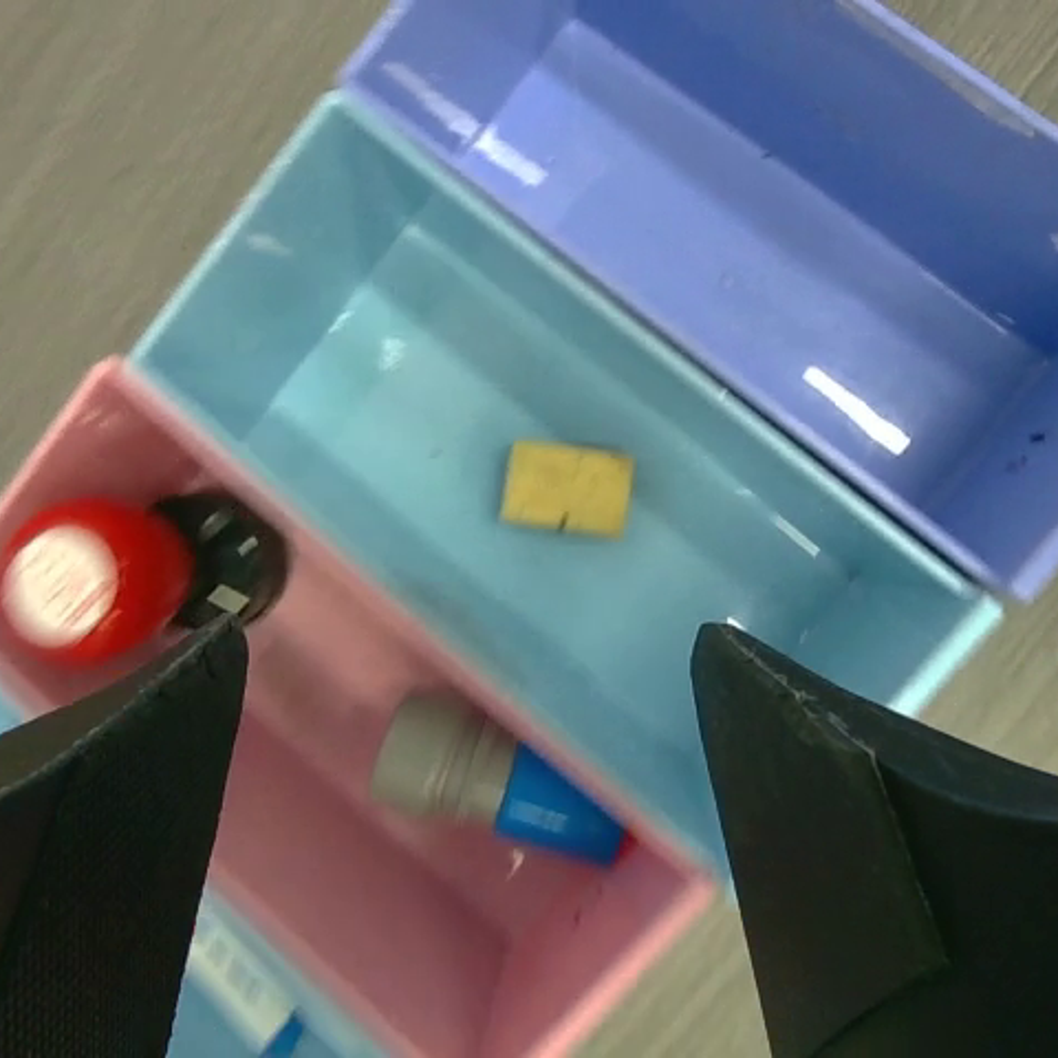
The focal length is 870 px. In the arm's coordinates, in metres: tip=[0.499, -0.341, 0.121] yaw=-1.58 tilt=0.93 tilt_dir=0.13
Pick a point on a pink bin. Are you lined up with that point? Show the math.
Pink bin: at (463, 942)
Where the gripper would land if lowered straight down: (540, 612)
Offset right in the picture ≈ -0.018 m
Offset up in the picture ≈ -0.086 m
Picture right, in the arm's axes = (cos(yaw), sin(yaw)) = (cos(-1.58), sin(-1.58)) = (-0.009, -1.000)
Picture up, in the arm's axes = (-sin(yaw), cos(yaw)) = (1.000, -0.009)
Move = offset right × picture right + offset up × picture up = -0.018 × (-0.009, -1.000) + (-0.086) × (1.000, -0.009) = (-0.086, 0.019) m
New position = tip + move = (0.499, -0.341) + (-0.086, 0.019) = (0.413, -0.322) m
Length of the move = √((-0.086)² + 0.019²) = 0.088 m
Lined up (within 0.02 m)? 0.088 ≥ 0.02, so no
